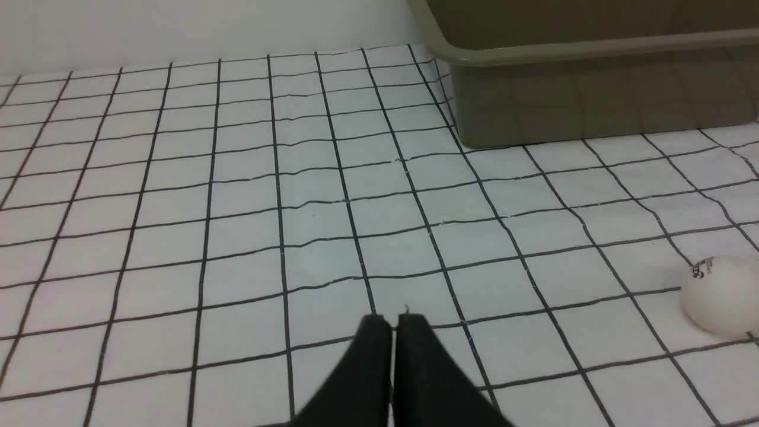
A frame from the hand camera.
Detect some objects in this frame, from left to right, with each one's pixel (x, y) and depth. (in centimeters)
- olive green plastic bin: [511, 72]; 36.1 cm
- white round object: [720, 295]; 26.7 cm

